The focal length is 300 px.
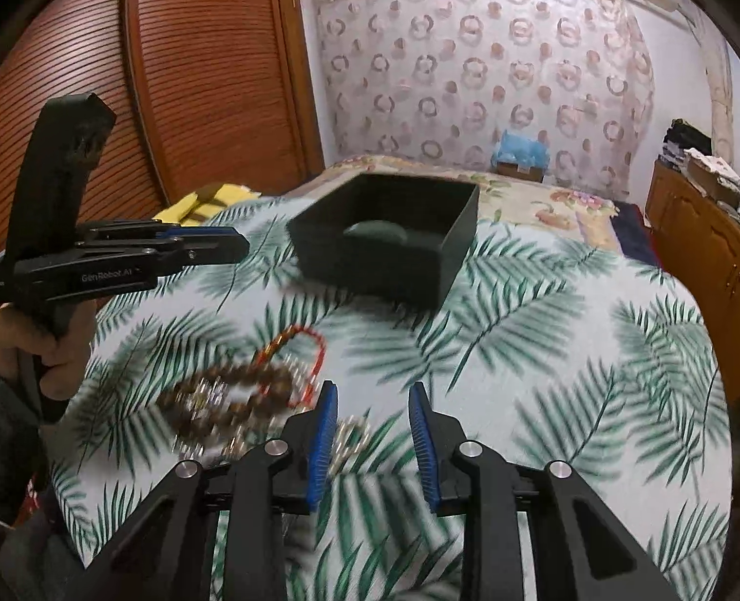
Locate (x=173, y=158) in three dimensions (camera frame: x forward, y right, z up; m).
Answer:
(0.727, -0.625, 0.463)

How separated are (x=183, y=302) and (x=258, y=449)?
258mm

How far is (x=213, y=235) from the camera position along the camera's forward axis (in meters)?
0.159

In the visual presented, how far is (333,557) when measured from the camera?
0.101 metres

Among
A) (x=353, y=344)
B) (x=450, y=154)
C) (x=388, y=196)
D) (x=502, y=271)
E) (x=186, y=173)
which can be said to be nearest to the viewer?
(x=353, y=344)

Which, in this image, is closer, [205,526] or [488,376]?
[205,526]

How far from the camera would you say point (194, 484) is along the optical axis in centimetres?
5.7

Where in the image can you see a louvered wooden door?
(179, 86)

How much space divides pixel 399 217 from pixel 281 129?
1151 mm

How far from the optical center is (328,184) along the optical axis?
1168 millimetres

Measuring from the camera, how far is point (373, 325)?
0.212 metres

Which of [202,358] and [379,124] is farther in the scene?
[379,124]

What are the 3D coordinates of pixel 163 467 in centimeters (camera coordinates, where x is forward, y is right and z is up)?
(13.8, -13.5, -10.6)

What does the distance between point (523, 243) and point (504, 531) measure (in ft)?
0.899

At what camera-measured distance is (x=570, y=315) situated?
0.193m

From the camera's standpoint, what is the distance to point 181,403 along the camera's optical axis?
0.152 metres

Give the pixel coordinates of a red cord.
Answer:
(311,350)

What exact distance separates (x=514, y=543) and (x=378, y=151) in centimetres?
236.3

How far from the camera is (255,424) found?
0.508 ft
